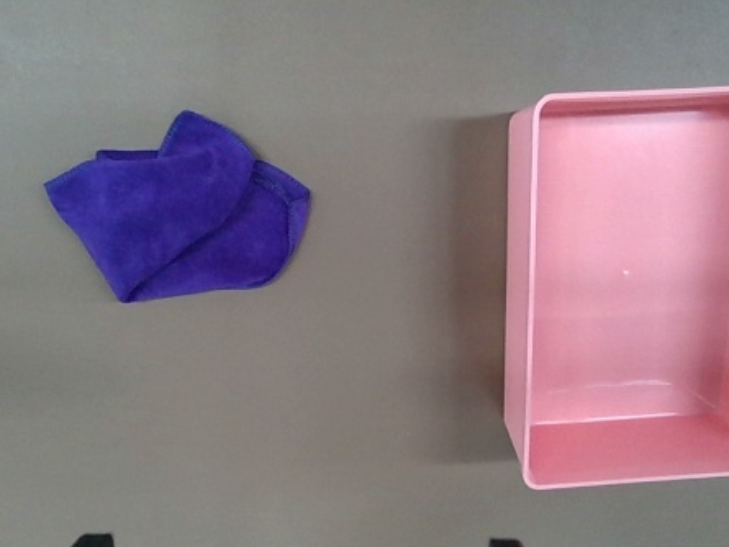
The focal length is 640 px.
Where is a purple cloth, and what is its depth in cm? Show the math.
Pixel: (184, 218)
Opposite edges: (99, 268), (269, 164)
Size in the image = sqrt((269 - 99)**2 + (268 - 164)**2) = 199 px
True size ~ 17.1 cm
Depth = focal length * true size / size in the image = 640 * 17.1 / 199 = 55.0 cm
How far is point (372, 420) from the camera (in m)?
0.627
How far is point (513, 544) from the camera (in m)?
0.139
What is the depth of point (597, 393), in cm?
62.6
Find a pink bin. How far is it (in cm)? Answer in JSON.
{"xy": [675, 215], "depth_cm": 57.6}
